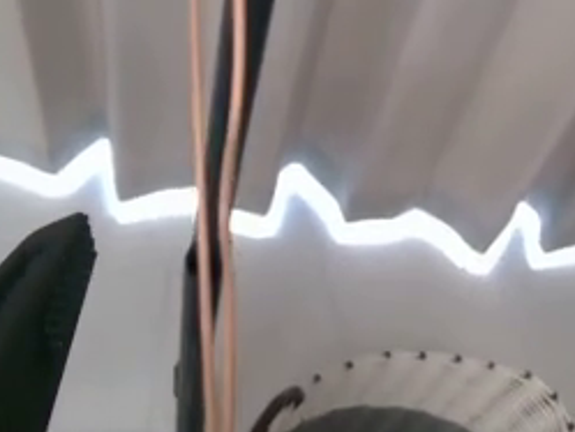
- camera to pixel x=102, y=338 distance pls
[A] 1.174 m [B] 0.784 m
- [A] 1.174 m
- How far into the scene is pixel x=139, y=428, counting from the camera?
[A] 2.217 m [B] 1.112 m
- [B] 1.112 m
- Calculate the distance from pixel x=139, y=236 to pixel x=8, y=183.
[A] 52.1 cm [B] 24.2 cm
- [B] 24.2 cm
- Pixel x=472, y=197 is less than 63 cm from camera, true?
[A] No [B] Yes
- [A] No
